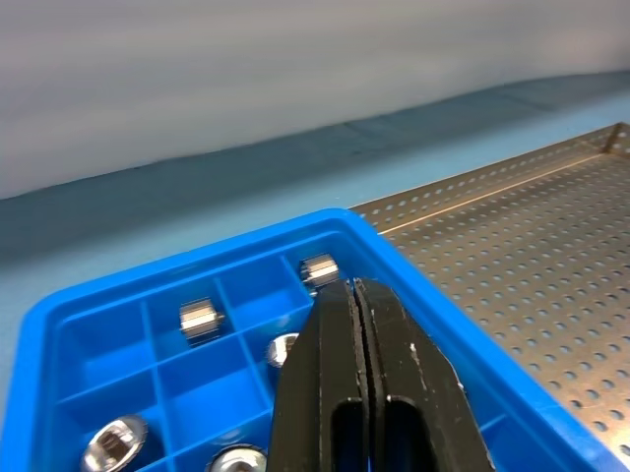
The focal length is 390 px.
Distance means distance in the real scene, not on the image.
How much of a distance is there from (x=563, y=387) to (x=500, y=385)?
0.08 meters

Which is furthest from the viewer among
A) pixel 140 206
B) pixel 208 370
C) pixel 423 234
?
pixel 140 206

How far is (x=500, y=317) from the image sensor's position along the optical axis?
29.0cm

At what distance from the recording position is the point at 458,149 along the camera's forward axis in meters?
0.53

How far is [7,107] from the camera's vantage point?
427 millimetres

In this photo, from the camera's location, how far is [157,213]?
437mm

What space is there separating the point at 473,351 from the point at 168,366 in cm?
17.7

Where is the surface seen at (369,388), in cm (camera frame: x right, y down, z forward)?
(0.9, 2.5, 6.6)

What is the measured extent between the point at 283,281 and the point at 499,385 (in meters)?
0.17

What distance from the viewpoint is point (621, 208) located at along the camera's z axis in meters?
0.40

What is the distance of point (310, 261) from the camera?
1.009ft

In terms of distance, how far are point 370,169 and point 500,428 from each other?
1.151 ft

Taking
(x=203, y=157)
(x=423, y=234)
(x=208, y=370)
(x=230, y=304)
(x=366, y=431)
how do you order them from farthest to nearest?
(x=203, y=157) > (x=423, y=234) > (x=230, y=304) > (x=208, y=370) > (x=366, y=431)

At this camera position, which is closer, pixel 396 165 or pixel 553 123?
pixel 396 165

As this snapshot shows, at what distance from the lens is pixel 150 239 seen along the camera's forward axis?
0.40 meters

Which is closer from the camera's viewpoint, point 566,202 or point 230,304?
point 230,304

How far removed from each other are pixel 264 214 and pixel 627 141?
468mm

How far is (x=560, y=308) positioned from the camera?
294 millimetres

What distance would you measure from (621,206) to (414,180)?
21.5 centimetres

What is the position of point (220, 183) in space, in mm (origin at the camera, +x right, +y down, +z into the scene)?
(-118, -72, 484)

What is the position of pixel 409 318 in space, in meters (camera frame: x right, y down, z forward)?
(0.019, 0.016, 0.079)

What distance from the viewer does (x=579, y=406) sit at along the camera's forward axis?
0.23m

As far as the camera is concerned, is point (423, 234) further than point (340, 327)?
Yes
